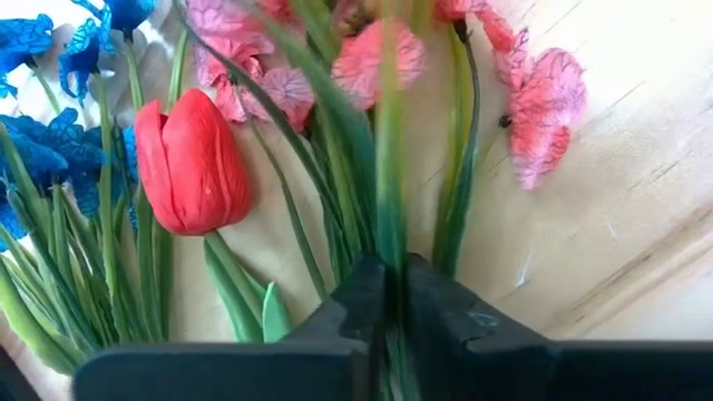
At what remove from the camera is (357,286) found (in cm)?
7.9

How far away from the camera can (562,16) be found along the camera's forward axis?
0.300ft

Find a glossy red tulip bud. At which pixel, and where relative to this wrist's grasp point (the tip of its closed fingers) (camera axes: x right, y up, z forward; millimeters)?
(192, 162), offset (-57, 31, -9)

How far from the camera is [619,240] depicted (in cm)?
9.4

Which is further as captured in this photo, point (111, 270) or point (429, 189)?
point (111, 270)

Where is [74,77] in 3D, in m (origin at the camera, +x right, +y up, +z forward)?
(-0.106, 0.047, 0.132)

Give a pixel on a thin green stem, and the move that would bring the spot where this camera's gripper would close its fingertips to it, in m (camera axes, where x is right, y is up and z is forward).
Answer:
(388, 167), offset (-0.002, 0.029, -0.009)

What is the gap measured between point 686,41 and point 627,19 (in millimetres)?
14

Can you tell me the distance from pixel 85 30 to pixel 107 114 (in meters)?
0.029

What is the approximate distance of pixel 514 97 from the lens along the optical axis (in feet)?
0.316

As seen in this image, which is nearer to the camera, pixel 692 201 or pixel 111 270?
pixel 692 201

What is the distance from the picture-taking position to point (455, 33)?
0.323 feet

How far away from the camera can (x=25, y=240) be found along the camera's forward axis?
126 millimetres

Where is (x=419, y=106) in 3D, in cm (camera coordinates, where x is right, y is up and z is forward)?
(1.7, 2.8, 10.5)

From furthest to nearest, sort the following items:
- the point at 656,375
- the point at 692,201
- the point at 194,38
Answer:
1. the point at 194,38
2. the point at 692,201
3. the point at 656,375

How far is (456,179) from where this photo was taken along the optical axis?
104 millimetres

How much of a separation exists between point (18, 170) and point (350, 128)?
11.0 centimetres

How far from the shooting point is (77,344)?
125 millimetres

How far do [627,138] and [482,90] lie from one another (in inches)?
1.50
